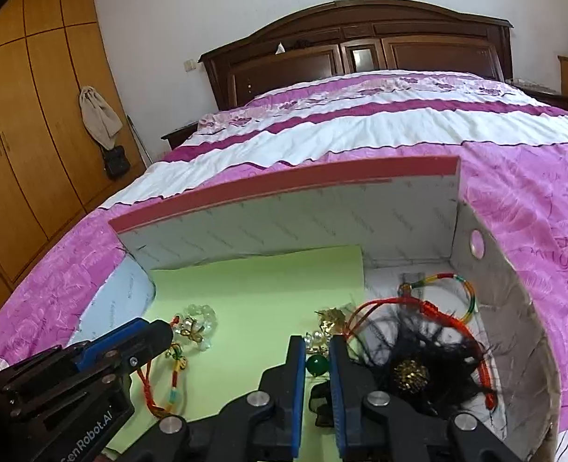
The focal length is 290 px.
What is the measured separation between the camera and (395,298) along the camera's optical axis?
0.15 meters

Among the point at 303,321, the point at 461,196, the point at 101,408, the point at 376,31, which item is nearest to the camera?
the point at 101,408

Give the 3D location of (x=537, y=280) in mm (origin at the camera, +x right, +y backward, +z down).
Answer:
(165, -130, 26)

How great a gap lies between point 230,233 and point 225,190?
36 mm

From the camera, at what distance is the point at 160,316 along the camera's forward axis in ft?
0.74

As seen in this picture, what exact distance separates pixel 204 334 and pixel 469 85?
4.471 ft

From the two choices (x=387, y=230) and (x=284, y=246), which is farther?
(x=284, y=246)

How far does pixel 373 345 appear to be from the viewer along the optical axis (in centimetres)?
14.2

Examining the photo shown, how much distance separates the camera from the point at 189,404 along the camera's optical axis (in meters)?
0.14

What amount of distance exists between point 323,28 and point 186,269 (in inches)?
71.25

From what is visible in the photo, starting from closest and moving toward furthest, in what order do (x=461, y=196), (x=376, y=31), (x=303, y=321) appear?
1. (x=461, y=196)
2. (x=303, y=321)
3. (x=376, y=31)

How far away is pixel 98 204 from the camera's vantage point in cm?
181.4

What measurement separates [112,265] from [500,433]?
0.39 meters

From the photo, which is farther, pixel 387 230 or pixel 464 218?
pixel 387 230

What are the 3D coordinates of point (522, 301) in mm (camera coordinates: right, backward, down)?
(104, -90, 27)

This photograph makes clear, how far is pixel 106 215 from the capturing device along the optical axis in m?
0.54

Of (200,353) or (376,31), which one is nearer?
(200,353)

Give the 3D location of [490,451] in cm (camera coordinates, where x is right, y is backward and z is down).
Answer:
(4.8, -3.8, 5.0)

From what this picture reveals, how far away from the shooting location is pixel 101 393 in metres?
0.08

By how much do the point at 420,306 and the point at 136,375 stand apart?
20.5cm

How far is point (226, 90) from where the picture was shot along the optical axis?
179.0 cm

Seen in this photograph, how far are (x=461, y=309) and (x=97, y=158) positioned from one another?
7.682 ft

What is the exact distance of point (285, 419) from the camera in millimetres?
66
